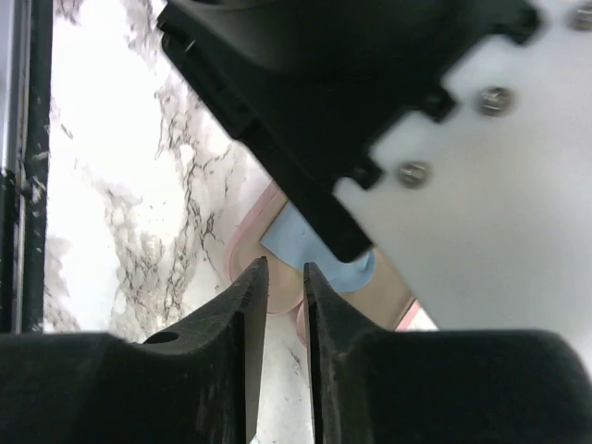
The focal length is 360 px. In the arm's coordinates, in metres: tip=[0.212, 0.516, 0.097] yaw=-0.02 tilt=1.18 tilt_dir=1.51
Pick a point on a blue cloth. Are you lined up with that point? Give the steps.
Blue cloth: at (290, 238)
Where the gripper would land, going straight down: (278, 295)
Error right in the image ≈ 0.007 m
Error up in the image ≈ 0.032 m
Image right, in the arm's axes = (cos(yaw), sin(yaw)) = (cos(-0.02), sin(-0.02)) = (1.000, -0.020)
Image up, in the arm's axes = (-sin(yaw), cos(yaw)) = (0.020, 1.000)
Move = error right × image right + error up × image up = 0.007 × (1.000, -0.020) + 0.032 × (0.020, 1.000) = (0.008, 0.032) m
Goal = tip + move = (0.212, 0.516) + (0.008, 0.032) = (0.220, 0.548) m
Distance to move = √(0.008² + 0.032²) = 0.033 m
Lined up (within 0.02 m)? 0.033 ≥ 0.02, so no
